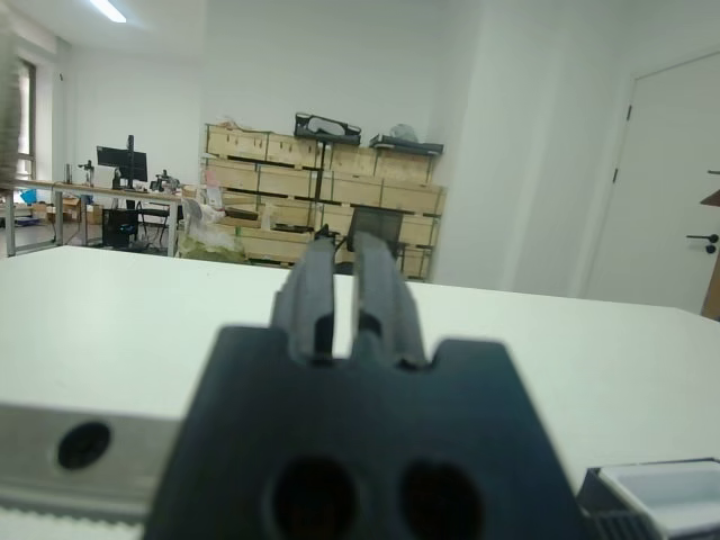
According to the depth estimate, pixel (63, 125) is 398 centimetres from the camera.
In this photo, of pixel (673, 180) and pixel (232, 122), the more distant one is pixel (232, 122).
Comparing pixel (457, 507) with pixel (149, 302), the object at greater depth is pixel (149, 302).
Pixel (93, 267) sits 53 centimetres from the camera.
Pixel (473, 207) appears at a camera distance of 248 centimetres.
